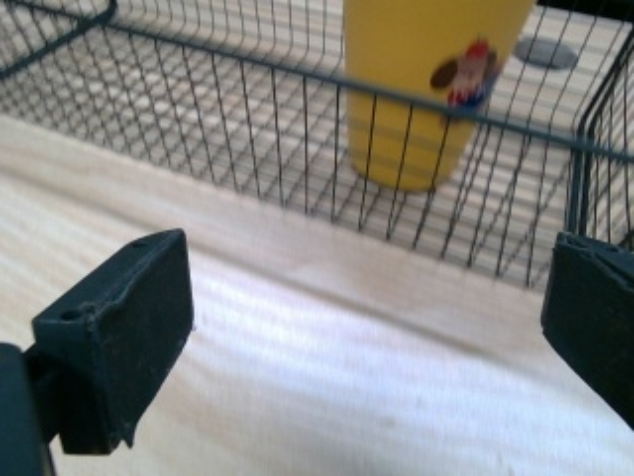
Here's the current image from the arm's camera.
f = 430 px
Please report the distance between the lens and pixel (135, 363). (in inches) Answer in a sentence.
It's 2.8 inches away.
From this vantage point, how far off is pixel (76, 70)? (in inches) Answer in a sentence.
Its depth is about 11.7 inches.
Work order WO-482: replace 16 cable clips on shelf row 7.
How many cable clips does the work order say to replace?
The work order says to replace 16 cable clips.
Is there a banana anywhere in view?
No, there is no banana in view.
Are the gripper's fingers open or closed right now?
The gripper is open.
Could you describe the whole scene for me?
A dark wire basket sits on a pale, wood-look surface, and a yellow cup with a small cartoon picture on it stands at the basket. A grey round shape is visible further back. Two dark gripper fingers show at the left and right edges of the photo.
How far does pixel (573, 244) lie from the point of view of this shot? (in inches) Tell me briefly.
Around 3.2 inches.
Camera-wise, the yellow cup at pixel (428, 84) or the small grey disc at pixel (549, 52), which is closer? Answer in a sentence.
It's the yellow cup.
